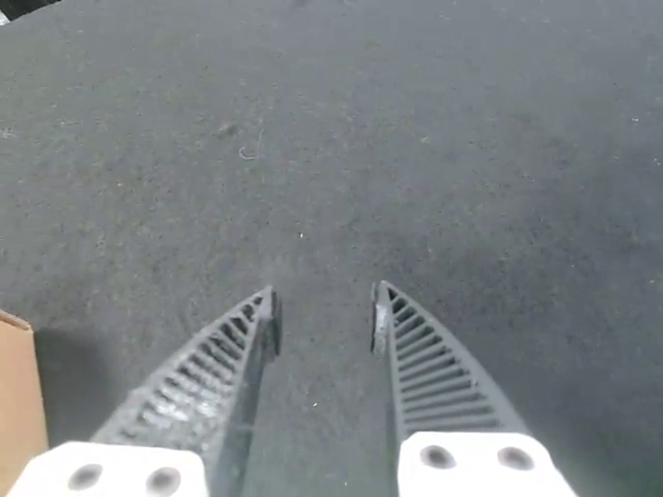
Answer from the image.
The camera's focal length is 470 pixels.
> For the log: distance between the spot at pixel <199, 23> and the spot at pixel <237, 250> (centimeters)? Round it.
About 18 cm, straight-line.
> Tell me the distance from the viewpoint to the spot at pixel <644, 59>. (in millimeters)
Somewhere near 241 mm.
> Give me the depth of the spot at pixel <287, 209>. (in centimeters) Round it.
The depth is 24 cm.
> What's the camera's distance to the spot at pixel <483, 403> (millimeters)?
95 mm.
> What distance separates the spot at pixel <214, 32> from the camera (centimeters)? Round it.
Looks like 31 cm.
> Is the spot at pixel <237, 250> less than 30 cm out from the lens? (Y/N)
Y
